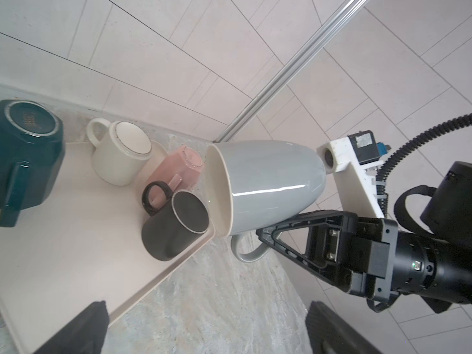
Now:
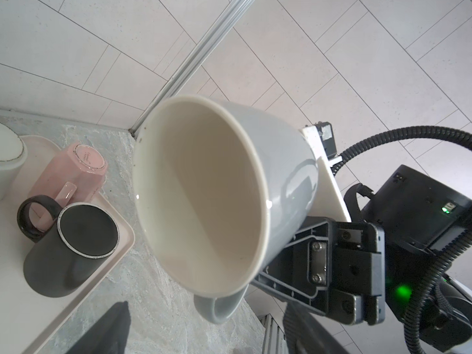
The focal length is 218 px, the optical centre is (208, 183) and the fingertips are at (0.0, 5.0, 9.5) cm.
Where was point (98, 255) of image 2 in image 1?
[196, 231]
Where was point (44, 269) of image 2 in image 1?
[154, 237]
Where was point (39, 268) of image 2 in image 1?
[151, 235]
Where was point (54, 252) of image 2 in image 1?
[165, 224]
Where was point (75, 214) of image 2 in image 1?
[182, 197]
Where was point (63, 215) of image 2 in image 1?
[175, 196]
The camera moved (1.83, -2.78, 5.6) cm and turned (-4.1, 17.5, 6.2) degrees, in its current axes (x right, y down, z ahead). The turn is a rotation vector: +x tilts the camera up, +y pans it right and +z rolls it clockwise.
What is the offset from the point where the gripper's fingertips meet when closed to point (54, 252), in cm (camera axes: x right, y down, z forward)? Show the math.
Match in image 1: (165, 224)
Lens distortion: small
Without the rotation = (165, 224) rotated by (4.1, -17.5, -6.2) degrees = (95, 220)
Shift in x = 95 - 54 = 41 px
Pixels from centre = 95 - 208 = -113 px
Depth = (focal length × move right - pixels from centre × move ahead) / shift = (218 × 1.83 - (-113) × 5.6) / 41 = (398.94 - (-632.8)) / 41 = 1031.74 / 41 = 25.2 cm
Right of the camera ≈ -17.8 cm
Down from the camera ≈ 7.4 cm
Offset = (right, down, depth) - fingertips = (-17.8, 7.4, 25.2) - (0.0, 5.0, 9.5) = (-17.8, 2.4, 15.7) cm
Would closing now pinch that exact spot? no
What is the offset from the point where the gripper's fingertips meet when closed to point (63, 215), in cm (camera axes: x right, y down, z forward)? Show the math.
Match in image 1: (175, 196)
Lens distortion: small
Without the rotation = (175, 196) rotated by (4.1, -17.5, -6.2) degrees = (102, 188)
Shift in x = 102 - 63 = 39 px
Pixels from centre = 102 - 208 = -106 px
Depth = (focal length × move right - pixels from centre × move ahead) / shift = (218 × 1.83 - (-106) × 5.6) / 39 = (398.94 - (-593.6)) / 39 = 992.54 / 39 = 25.4 cm
Right of the camera ≈ -16.8 cm
Down from the camera ≈ 3.4 cm
Offset = (right, down, depth) - fingertips = (-16.8, 3.4, 25.4) - (0.0, 5.0, 9.5) = (-16.8, -1.6, 15.9) cm
Would closing now pinch that exact spot? no
